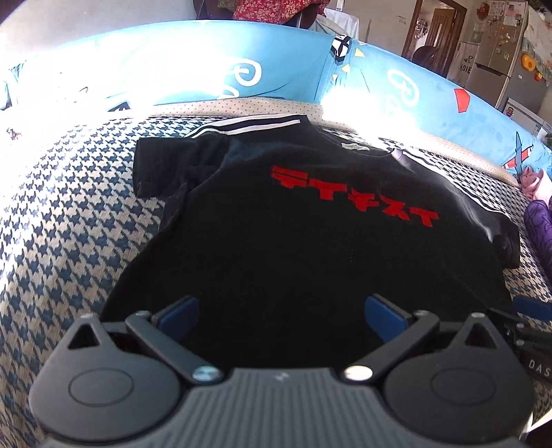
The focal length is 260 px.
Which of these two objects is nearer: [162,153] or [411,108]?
[162,153]

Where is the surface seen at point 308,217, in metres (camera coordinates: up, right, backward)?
(0.020, 0.026, -0.248)

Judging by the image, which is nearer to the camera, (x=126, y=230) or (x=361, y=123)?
(x=126, y=230)

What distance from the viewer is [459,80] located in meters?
1.97

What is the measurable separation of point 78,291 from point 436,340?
0.24 m

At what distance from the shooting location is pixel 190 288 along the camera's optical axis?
172 mm

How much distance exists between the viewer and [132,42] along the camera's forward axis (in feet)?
0.99

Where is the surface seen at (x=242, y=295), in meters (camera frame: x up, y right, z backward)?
(-0.042, -0.029, -0.180)

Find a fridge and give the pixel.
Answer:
[497, 65]

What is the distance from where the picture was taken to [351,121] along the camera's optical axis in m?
0.41

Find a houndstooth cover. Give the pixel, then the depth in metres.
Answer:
(62, 221), 0.198 metres

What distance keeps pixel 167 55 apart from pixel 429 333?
1.626 ft

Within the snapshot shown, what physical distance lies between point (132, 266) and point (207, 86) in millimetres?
337

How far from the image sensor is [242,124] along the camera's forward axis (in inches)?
13.00

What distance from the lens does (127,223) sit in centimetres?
21.4

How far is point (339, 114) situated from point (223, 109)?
0.659 feet

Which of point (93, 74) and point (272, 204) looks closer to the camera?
point (272, 204)

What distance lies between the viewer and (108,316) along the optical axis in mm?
134

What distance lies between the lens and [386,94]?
0.40m
